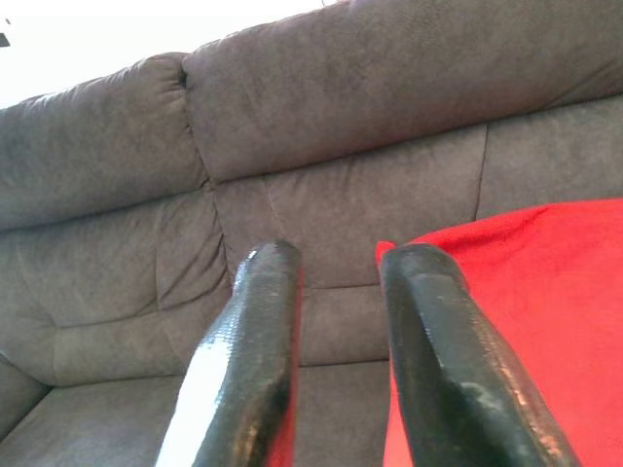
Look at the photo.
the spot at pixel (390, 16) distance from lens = 453 millimeters
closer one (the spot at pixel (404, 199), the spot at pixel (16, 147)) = the spot at pixel (404, 199)
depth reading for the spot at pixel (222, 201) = 625 millimeters
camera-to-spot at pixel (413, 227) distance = 530 millimeters
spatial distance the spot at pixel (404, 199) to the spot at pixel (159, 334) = 478 millimeters
